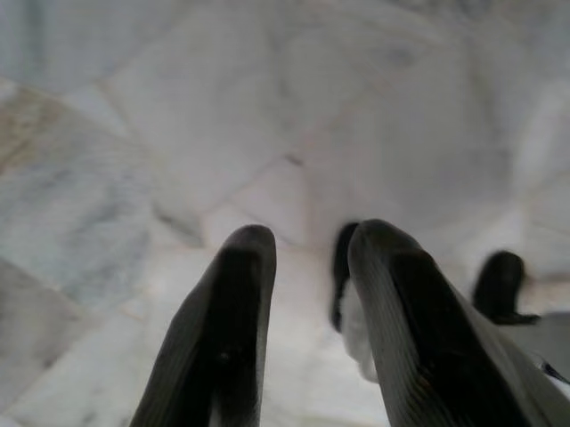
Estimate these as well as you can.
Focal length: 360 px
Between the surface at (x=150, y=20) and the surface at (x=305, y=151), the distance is 474 mm.
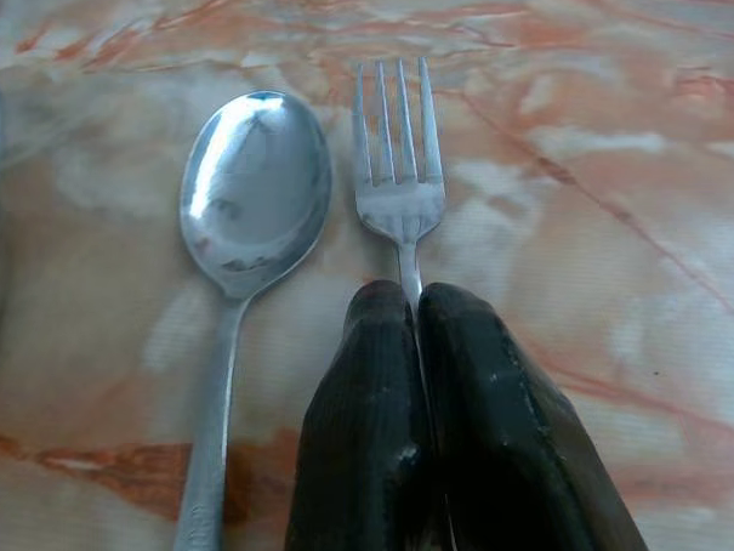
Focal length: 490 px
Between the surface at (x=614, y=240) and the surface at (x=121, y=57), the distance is 193 mm.
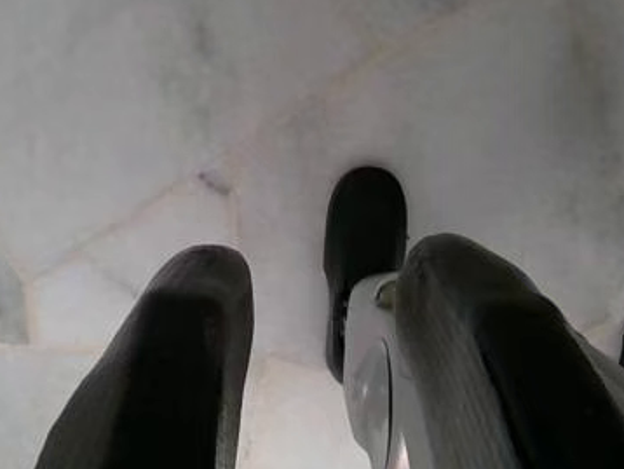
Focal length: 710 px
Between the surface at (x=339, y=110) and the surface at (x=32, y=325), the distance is 354 mm.
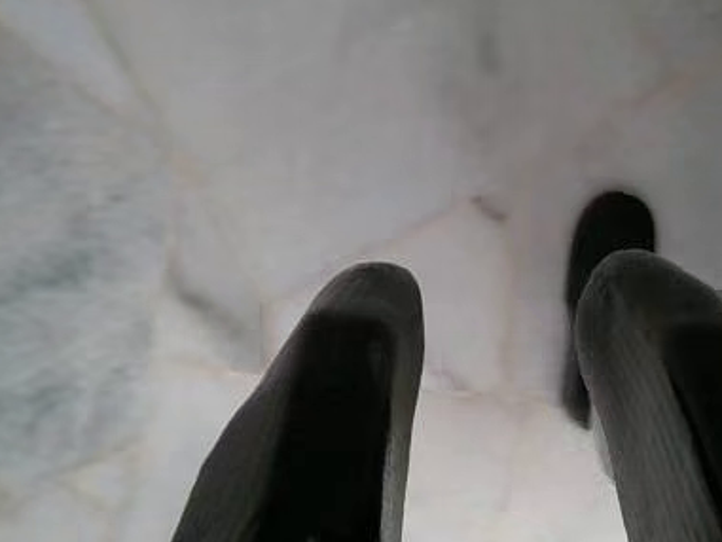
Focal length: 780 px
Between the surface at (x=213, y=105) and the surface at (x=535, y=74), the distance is 274 mm.
